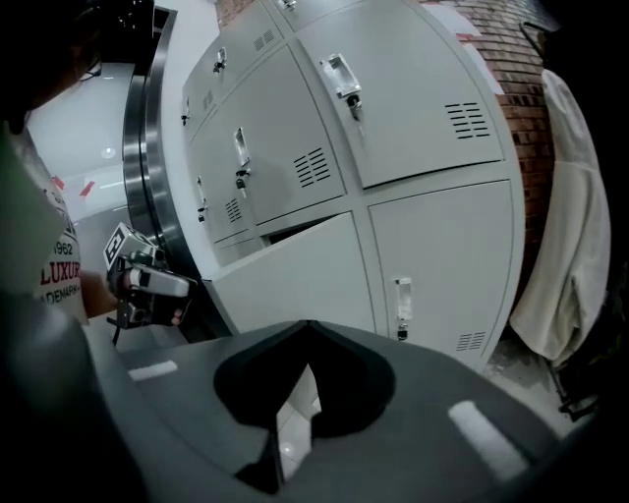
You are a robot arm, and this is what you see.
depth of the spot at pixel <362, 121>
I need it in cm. Looks like 19.2 centimeters.
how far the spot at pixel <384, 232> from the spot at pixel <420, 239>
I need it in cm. About 6.4 centimeters apart.
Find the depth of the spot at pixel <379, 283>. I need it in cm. I'd estimate 28.8 centimeters.
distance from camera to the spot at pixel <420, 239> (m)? Its depth is about 0.226 meters.
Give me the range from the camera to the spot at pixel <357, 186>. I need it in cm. 24.7 centimeters.
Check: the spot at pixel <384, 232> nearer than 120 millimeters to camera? no
